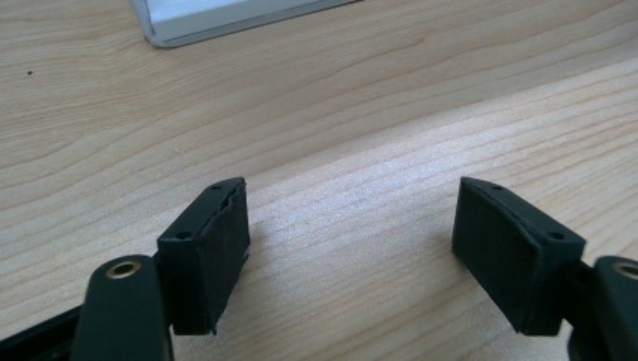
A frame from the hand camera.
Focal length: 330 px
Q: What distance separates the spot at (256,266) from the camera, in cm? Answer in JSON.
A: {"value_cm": 10.3}
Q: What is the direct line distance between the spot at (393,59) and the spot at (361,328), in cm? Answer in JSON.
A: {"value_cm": 11.5}
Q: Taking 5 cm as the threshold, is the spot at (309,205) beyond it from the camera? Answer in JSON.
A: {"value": true}
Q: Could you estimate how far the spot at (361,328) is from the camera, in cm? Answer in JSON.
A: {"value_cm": 9.4}
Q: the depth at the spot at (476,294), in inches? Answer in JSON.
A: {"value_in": 3.9}
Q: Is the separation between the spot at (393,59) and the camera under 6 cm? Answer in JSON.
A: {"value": false}
